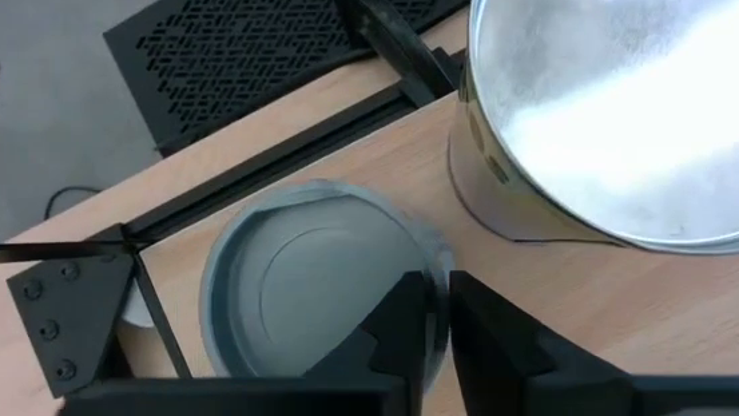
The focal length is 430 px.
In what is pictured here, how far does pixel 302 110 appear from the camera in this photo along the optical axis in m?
0.199

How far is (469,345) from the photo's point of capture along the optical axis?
0.268 ft

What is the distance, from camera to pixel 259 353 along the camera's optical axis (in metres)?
0.123

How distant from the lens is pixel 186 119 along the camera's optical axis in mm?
517

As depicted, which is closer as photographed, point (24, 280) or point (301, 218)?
point (301, 218)

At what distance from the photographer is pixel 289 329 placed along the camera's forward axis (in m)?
0.121

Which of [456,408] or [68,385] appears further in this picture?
[68,385]

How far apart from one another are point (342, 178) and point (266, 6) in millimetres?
426

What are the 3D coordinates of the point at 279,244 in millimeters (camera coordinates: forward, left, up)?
(120, 24, -10)

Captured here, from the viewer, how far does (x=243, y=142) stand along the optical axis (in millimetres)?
202

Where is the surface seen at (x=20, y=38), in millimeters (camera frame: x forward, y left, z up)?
(1120, 858, 418)

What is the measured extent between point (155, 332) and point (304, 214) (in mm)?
113

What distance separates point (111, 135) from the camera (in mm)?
1066

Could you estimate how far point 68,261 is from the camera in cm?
20.0

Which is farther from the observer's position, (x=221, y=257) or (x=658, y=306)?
(x=658, y=306)

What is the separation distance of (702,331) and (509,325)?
0.397 ft

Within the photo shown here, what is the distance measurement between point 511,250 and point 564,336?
0.036m

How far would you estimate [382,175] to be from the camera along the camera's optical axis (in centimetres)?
16.7

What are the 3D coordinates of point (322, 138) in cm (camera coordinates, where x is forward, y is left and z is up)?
(18.1, 1.9, 2.9)

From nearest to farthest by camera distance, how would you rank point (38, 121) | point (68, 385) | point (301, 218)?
1. point (301, 218)
2. point (68, 385)
3. point (38, 121)

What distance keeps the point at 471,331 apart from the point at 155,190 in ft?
0.580

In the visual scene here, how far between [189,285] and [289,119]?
0.272ft

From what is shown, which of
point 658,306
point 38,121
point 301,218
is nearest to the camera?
point 301,218
